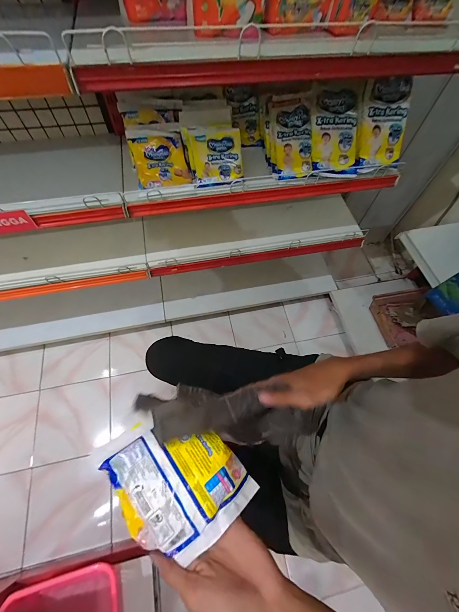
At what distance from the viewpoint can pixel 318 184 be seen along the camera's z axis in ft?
2.474

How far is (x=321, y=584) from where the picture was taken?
2.633 feet

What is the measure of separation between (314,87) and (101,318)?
1.118m

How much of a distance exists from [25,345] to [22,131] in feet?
2.653

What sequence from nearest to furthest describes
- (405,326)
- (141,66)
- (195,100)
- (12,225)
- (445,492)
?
1. (445,492)
2. (141,66)
3. (12,225)
4. (195,100)
5. (405,326)

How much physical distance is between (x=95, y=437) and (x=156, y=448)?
892mm

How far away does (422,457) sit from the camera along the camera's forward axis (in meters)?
0.253

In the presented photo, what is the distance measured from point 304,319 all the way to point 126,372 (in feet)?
2.889

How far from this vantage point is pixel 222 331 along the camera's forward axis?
1.273m

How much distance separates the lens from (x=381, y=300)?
45.78 inches

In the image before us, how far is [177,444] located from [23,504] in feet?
3.415

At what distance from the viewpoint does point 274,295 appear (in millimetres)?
1248

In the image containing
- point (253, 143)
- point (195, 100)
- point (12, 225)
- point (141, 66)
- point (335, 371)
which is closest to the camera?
point (335, 371)

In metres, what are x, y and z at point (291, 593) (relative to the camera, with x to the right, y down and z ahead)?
(0.070, 0.323, 0.282)

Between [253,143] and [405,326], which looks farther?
[405,326]

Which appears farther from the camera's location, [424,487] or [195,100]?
[195,100]

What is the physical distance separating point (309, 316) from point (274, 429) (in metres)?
0.949

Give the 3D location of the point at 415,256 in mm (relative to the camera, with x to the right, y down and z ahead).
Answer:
(675, -181, 909)

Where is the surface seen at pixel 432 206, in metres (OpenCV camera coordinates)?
(0.918, -0.451, 1.130)

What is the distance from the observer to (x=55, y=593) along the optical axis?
27.95 inches

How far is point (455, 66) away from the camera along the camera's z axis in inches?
20.43

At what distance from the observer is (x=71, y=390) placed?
1081 millimetres

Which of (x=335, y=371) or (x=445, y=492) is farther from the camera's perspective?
(x=335, y=371)
